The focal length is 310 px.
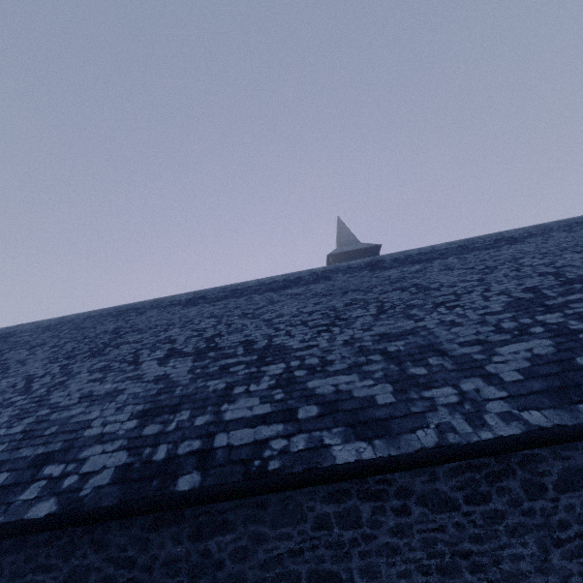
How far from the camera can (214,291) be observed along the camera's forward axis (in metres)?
12.3

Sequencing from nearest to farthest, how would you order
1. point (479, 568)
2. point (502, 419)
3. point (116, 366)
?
1. point (479, 568)
2. point (502, 419)
3. point (116, 366)

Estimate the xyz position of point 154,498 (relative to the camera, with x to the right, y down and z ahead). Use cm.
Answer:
(-177, 269, 395)

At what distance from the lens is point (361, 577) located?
3593 millimetres

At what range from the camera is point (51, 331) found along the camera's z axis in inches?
450

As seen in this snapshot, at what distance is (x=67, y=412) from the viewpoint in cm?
615

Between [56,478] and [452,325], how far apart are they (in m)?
7.61

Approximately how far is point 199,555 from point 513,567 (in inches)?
146

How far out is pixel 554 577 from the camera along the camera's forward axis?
3.45 meters

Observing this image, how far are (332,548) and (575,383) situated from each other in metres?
4.09

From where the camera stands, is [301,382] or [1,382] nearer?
[301,382]

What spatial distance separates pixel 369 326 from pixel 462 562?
447cm

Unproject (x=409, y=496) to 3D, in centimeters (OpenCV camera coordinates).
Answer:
(148, 259, 386)

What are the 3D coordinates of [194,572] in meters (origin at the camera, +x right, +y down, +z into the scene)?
(-1.20, 3.49, 3.76)

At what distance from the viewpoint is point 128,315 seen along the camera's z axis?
1176 cm

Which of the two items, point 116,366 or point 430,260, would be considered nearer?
point 116,366

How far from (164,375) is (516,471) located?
21.0ft

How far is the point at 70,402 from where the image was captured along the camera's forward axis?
646 centimetres

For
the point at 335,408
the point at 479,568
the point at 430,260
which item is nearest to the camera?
the point at 479,568

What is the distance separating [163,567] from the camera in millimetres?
3807

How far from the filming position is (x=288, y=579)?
144 inches

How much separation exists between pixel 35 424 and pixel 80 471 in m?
2.23

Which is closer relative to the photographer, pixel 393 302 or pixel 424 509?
pixel 424 509
